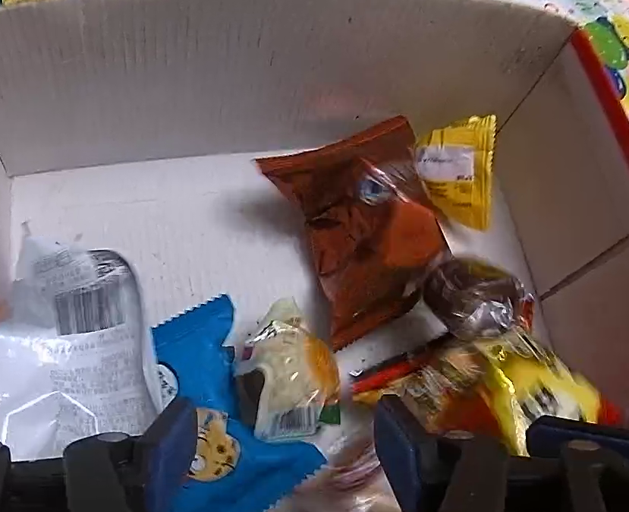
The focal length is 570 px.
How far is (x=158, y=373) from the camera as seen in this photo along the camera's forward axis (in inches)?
7.65

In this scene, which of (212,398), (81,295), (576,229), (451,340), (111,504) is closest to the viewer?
(111,504)

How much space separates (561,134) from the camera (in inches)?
10.47

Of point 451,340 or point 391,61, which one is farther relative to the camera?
point 391,61

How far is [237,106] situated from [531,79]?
15.4 centimetres

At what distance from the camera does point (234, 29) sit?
21.4 centimetres

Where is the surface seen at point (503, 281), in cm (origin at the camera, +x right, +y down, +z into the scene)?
(7.5, 1.0, 21.7)

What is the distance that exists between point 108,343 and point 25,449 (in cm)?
4.6

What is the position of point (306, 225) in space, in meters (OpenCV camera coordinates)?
(-0.004, -0.014, 0.268)

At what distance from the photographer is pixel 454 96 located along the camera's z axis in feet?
0.93

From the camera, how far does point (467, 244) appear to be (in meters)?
0.30

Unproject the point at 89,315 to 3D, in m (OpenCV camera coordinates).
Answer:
(-0.075, 0.020, 0.180)

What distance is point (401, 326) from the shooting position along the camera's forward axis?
25.4 cm

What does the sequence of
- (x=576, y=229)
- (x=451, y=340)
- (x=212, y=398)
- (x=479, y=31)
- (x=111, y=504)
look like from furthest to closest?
1. (x=576, y=229)
2. (x=479, y=31)
3. (x=451, y=340)
4. (x=212, y=398)
5. (x=111, y=504)

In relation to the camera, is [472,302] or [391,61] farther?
[391,61]

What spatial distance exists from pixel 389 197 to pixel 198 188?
3.93 inches

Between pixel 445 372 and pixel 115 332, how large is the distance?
0.397 feet

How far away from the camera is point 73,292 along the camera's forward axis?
174 millimetres

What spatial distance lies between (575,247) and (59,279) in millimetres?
233

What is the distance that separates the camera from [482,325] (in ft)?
0.69

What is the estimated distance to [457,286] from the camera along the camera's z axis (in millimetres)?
213

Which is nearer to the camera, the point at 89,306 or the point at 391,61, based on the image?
the point at 89,306

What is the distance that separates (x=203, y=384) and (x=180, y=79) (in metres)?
0.13
